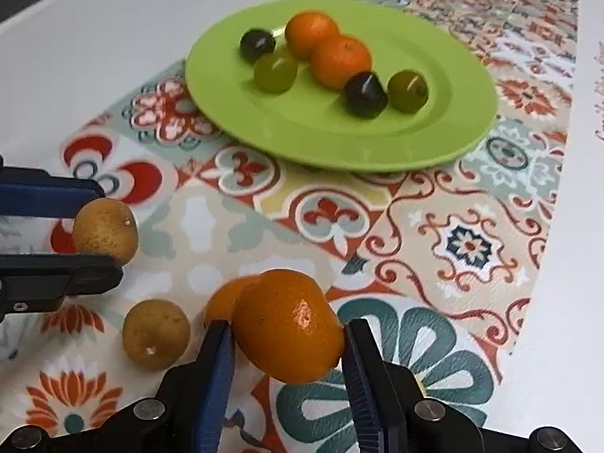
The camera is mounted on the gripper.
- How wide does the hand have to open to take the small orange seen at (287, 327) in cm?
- 2.6 centimeters
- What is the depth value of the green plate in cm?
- 25.0 centimeters
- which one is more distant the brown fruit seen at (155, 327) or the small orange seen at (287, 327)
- The brown fruit
